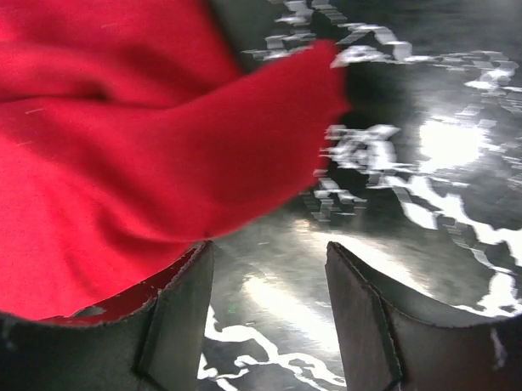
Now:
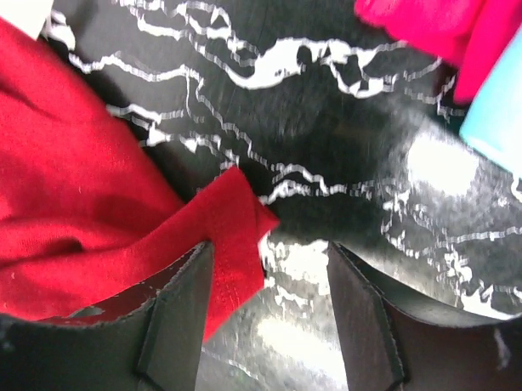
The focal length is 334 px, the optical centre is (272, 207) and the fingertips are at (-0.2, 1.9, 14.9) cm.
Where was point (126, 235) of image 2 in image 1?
[164, 93]
